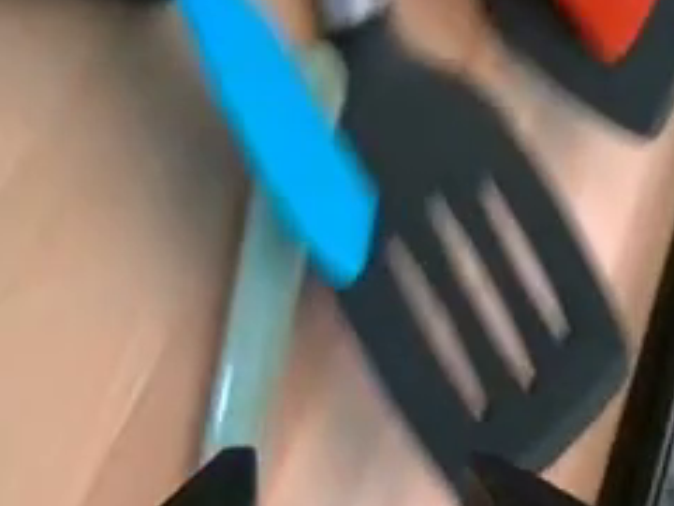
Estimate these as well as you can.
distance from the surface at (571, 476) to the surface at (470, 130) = 16.8 cm
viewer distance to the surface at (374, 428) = 24.2 cm
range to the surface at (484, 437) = 22.1 cm
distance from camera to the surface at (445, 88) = 24.1 cm
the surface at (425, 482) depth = 26.4 cm
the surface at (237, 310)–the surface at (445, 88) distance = 8.7 cm
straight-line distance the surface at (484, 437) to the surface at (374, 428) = 3.3 cm
